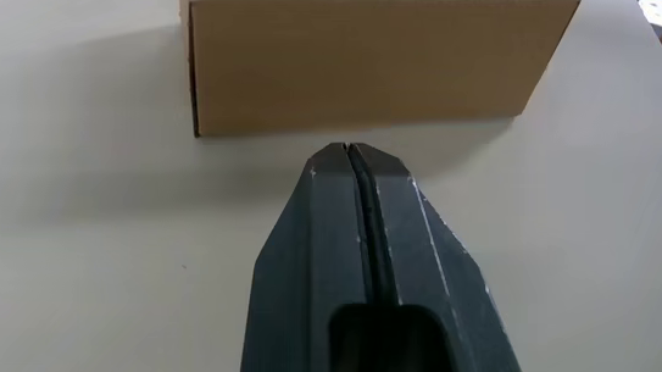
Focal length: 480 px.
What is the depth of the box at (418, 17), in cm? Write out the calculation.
Physical size ≈ 16.5 cm
Edges: (182, 17), (571, 17)
Size in the image = 571 − 182 = 389 px
Depth = focal length × physical size / size in the image = 480 × 16.5 / 389 = 20.4 cm
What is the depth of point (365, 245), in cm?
6.3
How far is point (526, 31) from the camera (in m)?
0.21
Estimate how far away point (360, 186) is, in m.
0.07
